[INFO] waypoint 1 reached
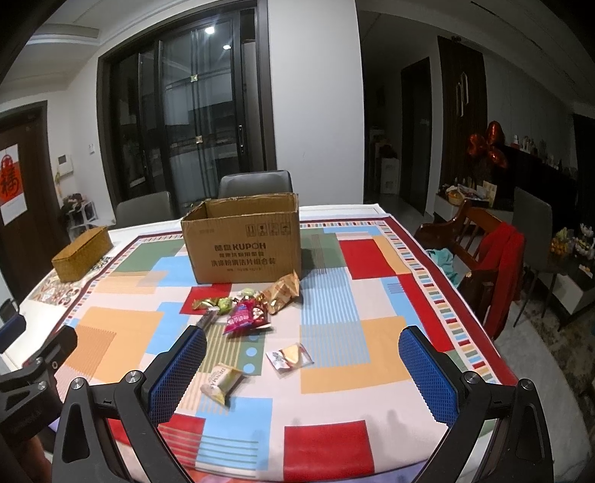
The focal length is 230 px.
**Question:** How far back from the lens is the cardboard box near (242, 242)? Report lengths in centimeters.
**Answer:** Around 43.6 centimeters.

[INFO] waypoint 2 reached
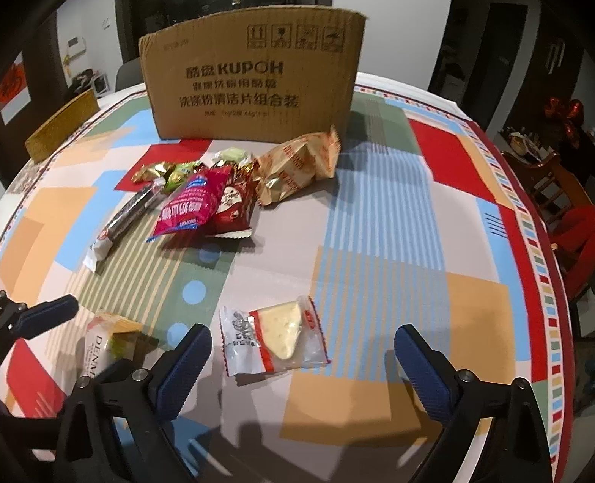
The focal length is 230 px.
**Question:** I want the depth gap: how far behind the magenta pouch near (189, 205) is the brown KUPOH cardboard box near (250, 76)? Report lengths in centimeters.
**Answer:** The brown KUPOH cardboard box near (250, 76) sits 3.1 centimeters further back.

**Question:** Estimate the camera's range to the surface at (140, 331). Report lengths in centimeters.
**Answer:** Maybe 11.1 centimeters.

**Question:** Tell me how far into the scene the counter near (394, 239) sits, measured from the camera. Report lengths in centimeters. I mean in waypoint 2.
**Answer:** Somewhere near 17.2 centimeters.

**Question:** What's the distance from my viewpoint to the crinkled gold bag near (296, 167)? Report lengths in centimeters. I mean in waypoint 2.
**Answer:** 17.8 centimeters, roughly.

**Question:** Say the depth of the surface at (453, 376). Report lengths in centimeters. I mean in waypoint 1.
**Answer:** Its depth is about 5.9 centimeters.

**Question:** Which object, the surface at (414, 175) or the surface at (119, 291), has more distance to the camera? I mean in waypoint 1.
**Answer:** My answer is the surface at (414, 175).

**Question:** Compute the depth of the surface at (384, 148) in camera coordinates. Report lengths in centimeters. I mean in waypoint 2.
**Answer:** Maybe 25.3 centimeters.

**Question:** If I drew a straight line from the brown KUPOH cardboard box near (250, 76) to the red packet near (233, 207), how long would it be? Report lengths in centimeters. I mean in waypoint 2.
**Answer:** Around 13.1 centimeters, point to point.

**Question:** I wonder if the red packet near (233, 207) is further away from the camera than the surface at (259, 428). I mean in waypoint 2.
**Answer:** yep

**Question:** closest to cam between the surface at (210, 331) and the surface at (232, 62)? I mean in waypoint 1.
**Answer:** The nearer one is the surface at (210, 331).

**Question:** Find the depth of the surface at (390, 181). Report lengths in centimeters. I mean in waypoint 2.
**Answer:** Roughly 21.4 centimeters.

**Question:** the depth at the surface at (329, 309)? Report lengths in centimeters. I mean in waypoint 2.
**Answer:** The camera is 13.9 centimeters from the surface at (329, 309).

